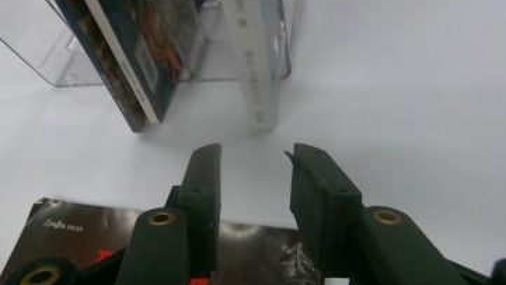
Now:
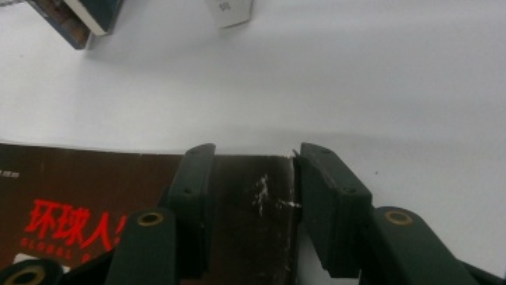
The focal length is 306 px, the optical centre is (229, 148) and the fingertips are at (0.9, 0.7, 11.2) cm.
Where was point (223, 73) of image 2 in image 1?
[255, 163]
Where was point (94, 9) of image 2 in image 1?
[155, 105]
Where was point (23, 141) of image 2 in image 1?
[83, 200]
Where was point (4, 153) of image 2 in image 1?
[69, 210]
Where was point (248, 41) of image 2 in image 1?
[273, 141]
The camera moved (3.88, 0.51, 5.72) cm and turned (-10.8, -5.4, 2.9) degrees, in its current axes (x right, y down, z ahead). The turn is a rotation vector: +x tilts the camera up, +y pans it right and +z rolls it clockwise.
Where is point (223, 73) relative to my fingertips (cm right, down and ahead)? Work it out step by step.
Same point in image 1: (255, 163)
Lens distortion: small
Corrected for the turn = (255, 163) rotated by (10.8, 5.4, -2.9) degrees = (284, 103)
Disparity in x = 284 - 223 = 61 px
Pixels from centre = 284 - 229 = 55 px
Depth = (focal length * move right - pixels from centre * move ahead) / disparity = (306 * 3.88 - 55 * 5.72) / 61 = (1187.28 - 314.6) / 61 = 872.68 / 61 = 14.3 cm
Right of the camera = (x - centre x) * depth / focal length = (223 - 229) * 14.3 / 306 = -0.3 cm
Down from the camera = (y - centre y) * depth / focal length = (73 - 148) * 14.3 / 306 = -3.5 cm
Offset = (right, down, depth) - fingertips = (-0.3, -3.5, 14.3) - (0.9, 0.7, 11.2) = (-1.2, -4.2, 3.1) cm
If I closed now, would that point be between the fingertips? no
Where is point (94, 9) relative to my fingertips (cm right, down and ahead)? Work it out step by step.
Same point in image 1: (155, 105)
Lens distortion: small
Corrected for the turn = (155, 105) rotated by (10.8, 5.4, -2.9) degrees = (179, 49)
Disparity in x = 179 - 94 = 85 px
Pixels from centre = 179 - 229 = -50 px
Depth = (focal length * move right - pixels from centre * move ahead) / disparity = (306 * 3.88 - (-50) * 5.72) / 85 = (1187.28 - (-286)) / 85 = 1473.28 / 85 = 17.3 cm
Right of the camera: about -7.8 cm
Down from the camera: about -8.0 cm
Offset = (right, down, depth) - fingertips = (-7.8, -8.0, 17.3) - (0.9, 0.7, 11.2) = (-8.7, -8.7, 6.1) cm
If I closed now, would that point be between the fingertips? no
